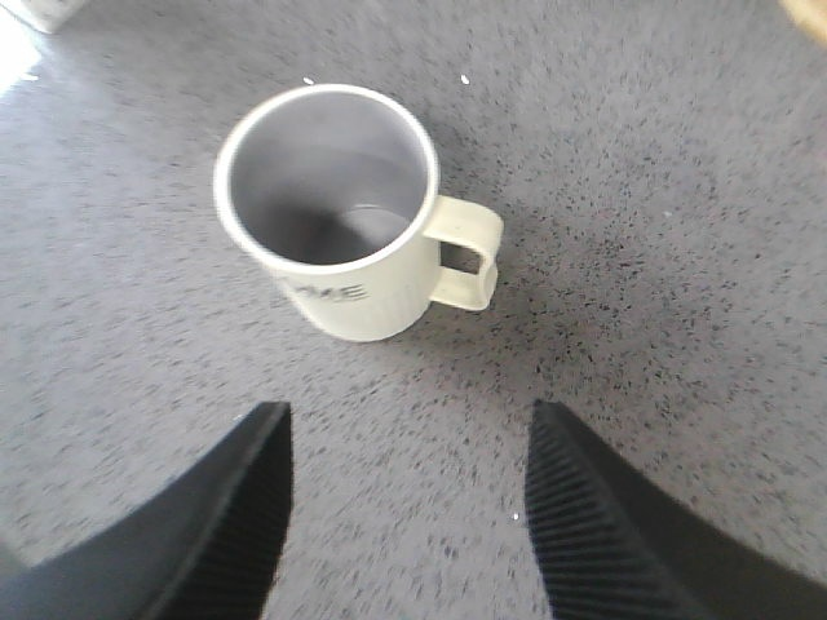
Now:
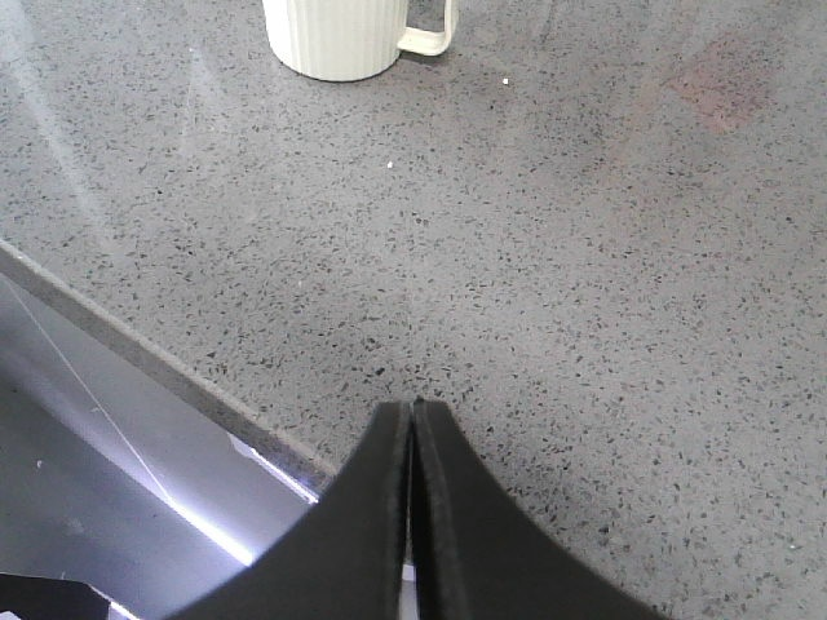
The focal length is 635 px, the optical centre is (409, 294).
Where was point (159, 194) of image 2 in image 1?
hidden
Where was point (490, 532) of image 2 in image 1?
on the gripper
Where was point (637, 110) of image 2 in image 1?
[717, 367]
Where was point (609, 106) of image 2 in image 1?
[681, 362]
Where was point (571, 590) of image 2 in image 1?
on the gripper
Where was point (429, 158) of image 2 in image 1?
[462, 455]
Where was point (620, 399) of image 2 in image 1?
out of view
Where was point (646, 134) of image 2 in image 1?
[724, 410]
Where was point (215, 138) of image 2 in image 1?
hidden
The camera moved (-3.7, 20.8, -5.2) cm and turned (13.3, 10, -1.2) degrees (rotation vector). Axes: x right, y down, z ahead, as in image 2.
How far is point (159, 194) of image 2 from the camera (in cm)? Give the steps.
Match in image 1: hidden, so can't triangulate
Estimated depth: about 29.2 cm
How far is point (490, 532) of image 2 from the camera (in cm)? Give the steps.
Match in image 1: it moves with the camera, so can't triangulate
Estimated depth: about 7.3 cm
